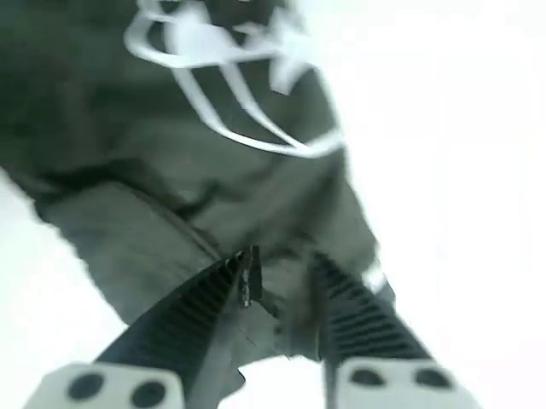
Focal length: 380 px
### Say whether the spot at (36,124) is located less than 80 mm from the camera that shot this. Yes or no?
no

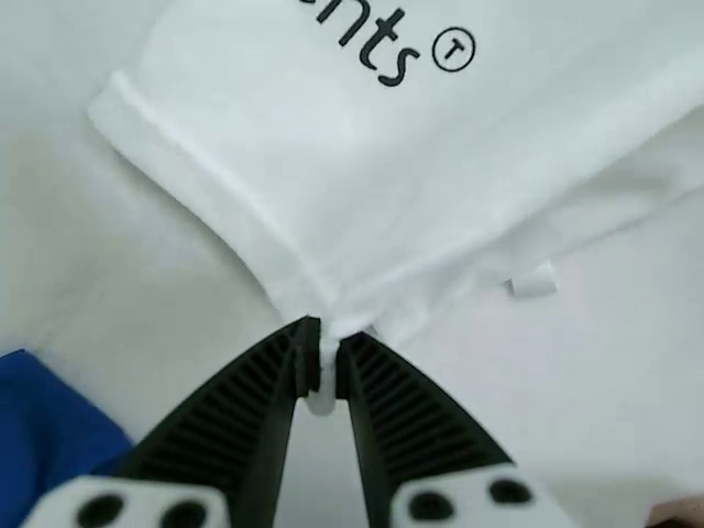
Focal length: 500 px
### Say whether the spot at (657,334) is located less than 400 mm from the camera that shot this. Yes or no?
yes

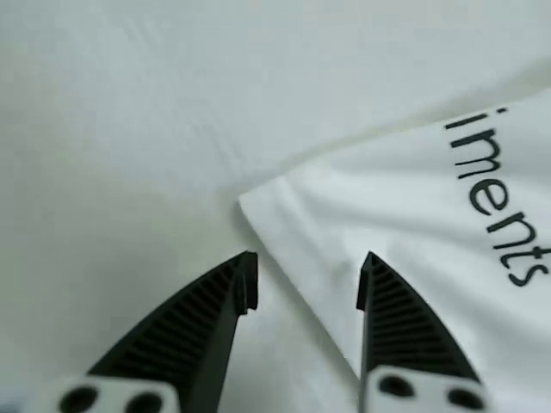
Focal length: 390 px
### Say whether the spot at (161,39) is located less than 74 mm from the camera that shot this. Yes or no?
no

